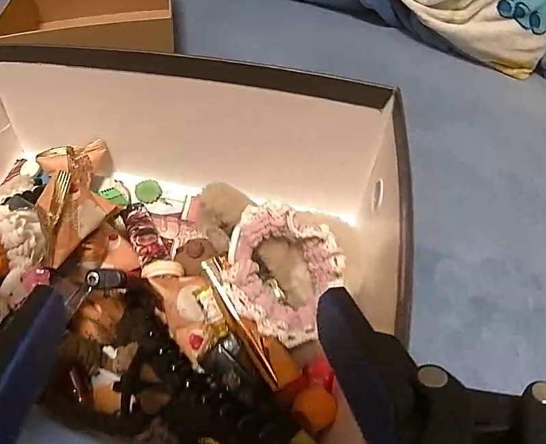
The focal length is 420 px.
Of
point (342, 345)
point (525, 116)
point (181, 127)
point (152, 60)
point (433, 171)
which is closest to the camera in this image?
point (342, 345)

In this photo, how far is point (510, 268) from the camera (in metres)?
0.30

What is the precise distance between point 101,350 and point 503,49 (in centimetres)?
52.9

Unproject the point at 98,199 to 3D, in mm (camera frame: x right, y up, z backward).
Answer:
(-101, 12, -230)

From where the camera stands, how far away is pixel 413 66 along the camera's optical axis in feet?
1.49

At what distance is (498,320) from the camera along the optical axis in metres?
0.28

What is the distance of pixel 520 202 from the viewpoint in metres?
0.34

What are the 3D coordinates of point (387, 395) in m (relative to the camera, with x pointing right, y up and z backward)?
(0.024, -0.035, -0.078)

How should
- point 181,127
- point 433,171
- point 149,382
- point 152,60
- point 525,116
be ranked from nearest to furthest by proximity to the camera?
1. point 149,382
2. point 152,60
3. point 181,127
4. point 433,171
5. point 525,116

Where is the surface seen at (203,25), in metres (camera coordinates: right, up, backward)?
(-0.082, 0.248, -0.484)

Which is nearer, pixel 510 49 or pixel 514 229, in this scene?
pixel 514 229

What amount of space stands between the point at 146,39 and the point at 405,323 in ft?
1.13

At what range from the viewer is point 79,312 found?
0.21 meters

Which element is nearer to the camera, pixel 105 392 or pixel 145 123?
pixel 105 392

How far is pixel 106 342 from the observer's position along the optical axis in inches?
8.61

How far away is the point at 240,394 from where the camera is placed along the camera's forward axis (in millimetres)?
204

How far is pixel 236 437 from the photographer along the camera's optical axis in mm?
181

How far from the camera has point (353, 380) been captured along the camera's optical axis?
0.304 feet

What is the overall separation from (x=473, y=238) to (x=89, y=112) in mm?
317

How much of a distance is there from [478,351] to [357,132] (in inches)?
6.83

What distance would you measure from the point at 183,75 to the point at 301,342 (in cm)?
17.1

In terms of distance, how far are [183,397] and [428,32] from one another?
49.3cm

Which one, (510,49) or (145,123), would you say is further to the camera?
(510,49)
